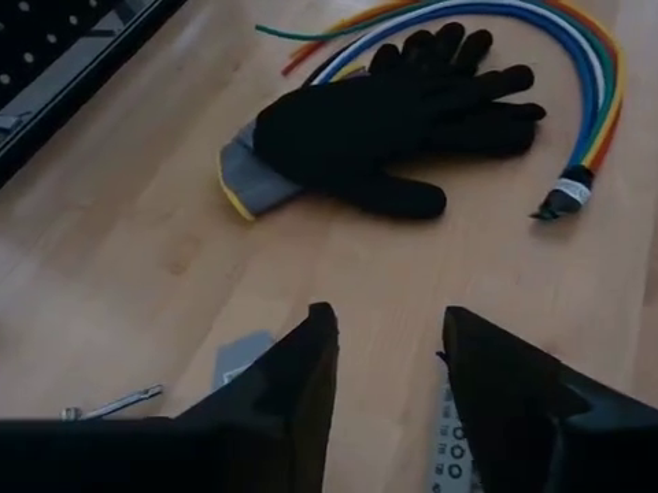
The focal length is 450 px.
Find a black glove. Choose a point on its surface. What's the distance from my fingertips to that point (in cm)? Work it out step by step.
Where the fingertips would meet: pixel (388, 327), depth ≈ 11.0 cm
Black glove: pixel (346, 128), depth ≈ 28.4 cm
Ahead = object depth - fingertip depth = 28.4 - 11.0 = 17.4 cm
Right of the fingertips ≈ -1.1 cm
Down from the fingertips ≈ -9.7 cm
Straight-line distance = √(ahead² + right² + down²) = √(17.4² + (-1.1)² + (-9.7)²) = 20.0 cm
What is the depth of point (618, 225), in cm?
24.1
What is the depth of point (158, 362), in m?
0.266
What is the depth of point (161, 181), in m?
0.360
